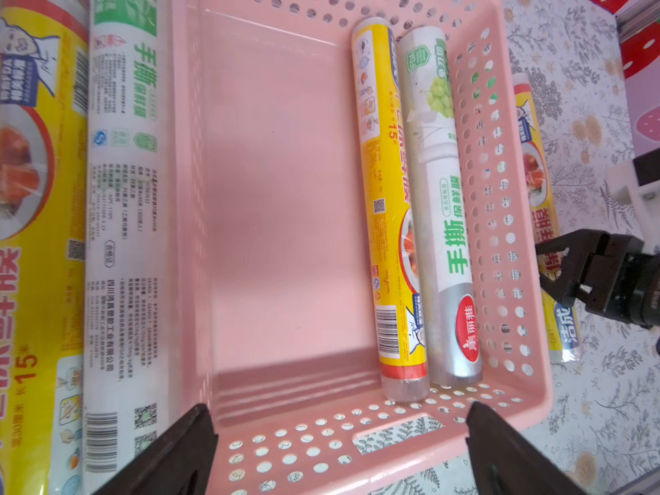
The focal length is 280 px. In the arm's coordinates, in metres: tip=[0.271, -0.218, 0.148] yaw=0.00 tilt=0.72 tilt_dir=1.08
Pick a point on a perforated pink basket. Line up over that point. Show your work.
Perforated pink basket: pixel (281, 366)
Spot straight below the gripper: (279, 349)
Gap right in the image ~ 0.002 m
Gap up in the image ~ -0.013 m
Image right, in the arm's axes = (cos(yaw), sin(yaw)) = (cos(0.00), sin(0.00)) = (1.000, 0.000)
Image up, in the arm's axes = (-sin(yaw), cos(yaw)) = (0.000, 1.000)
Move = gap right * image right + gap up * image up = 0.002 * (1.000, 0.000) + (-0.013) * (0.000, 1.000) = (0.002, -0.013) m
Target = tip + move = (0.271, -0.218) + (0.002, -0.013) = (0.273, -0.231) m
Length of the move = sqrt(0.002**2 + (-0.013)**2) = 0.013 m
Lined up already (within 0.02 m)? 0.013 < 0.02, so yes
